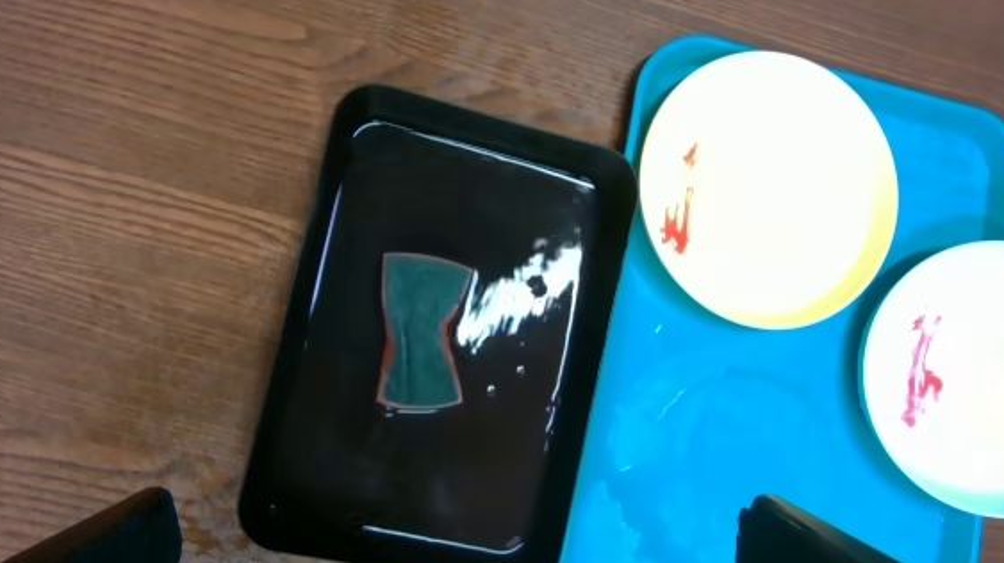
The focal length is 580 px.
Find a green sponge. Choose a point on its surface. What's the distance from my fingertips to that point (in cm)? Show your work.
Where the fingertips would meet: at (454, 521), depth ≈ 9.5 cm
Green sponge: at (421, 334), depth ≈ 36.9 cm
Ahead = object depth - fingertip depth = 36.9 - 9.5 = 27.4 cm
Right of the fingertips ≈ -2.4 cm
Down from the fingertips ≈ -2.3 cm
Straight-line distance = sqrt(ahead^2 + right^2 + down^2) = sqrt(27.4^2 + (-2.4)^2 + (-2.3)^2) = 27.6 cm
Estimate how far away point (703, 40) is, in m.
0.398
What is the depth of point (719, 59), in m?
0.394
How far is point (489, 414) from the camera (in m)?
0.373
